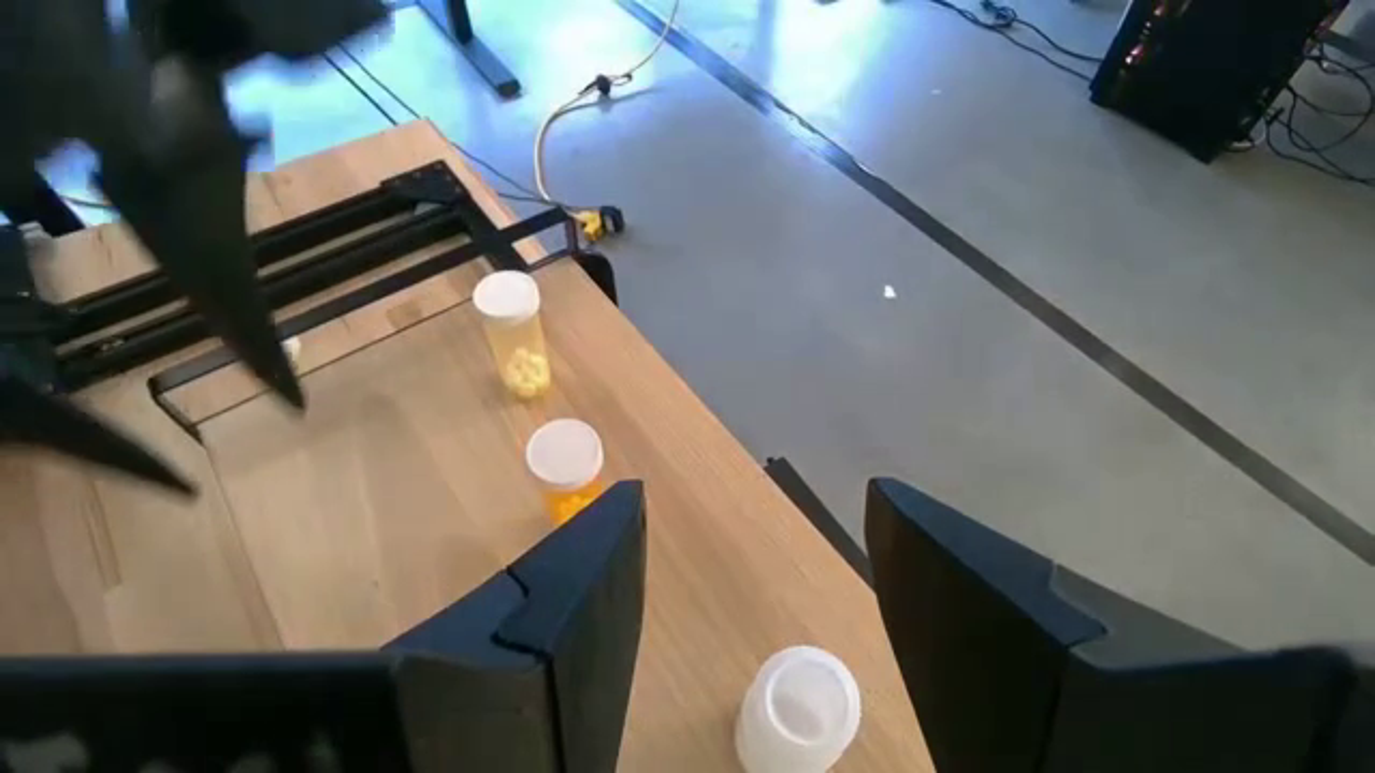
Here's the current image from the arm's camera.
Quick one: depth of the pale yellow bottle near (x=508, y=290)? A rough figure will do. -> Around 29 centimeters.
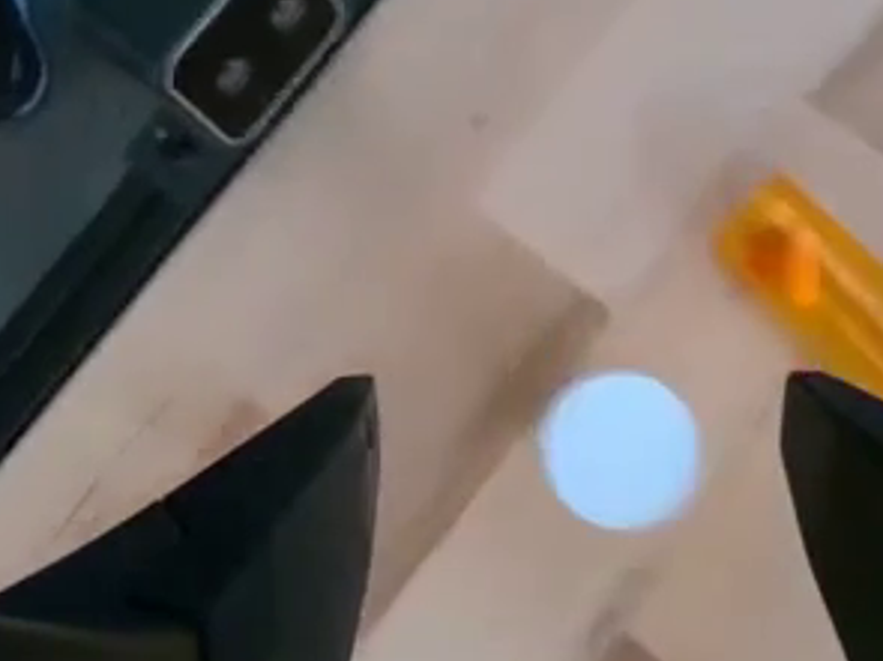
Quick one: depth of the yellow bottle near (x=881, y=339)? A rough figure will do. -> Around 21 centimeters.
